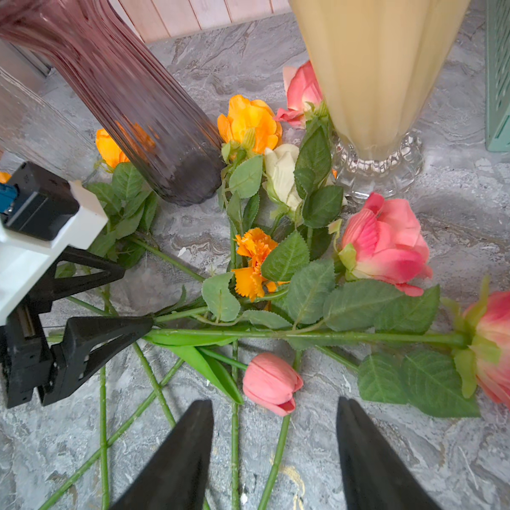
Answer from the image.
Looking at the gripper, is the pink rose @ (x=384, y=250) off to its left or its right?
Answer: Right.
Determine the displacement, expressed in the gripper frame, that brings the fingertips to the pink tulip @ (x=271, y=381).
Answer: 0.5 cm left, 9.5 cm down, 9.3 cm forward.
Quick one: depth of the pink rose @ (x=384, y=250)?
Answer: Approximately 18.9 cm.
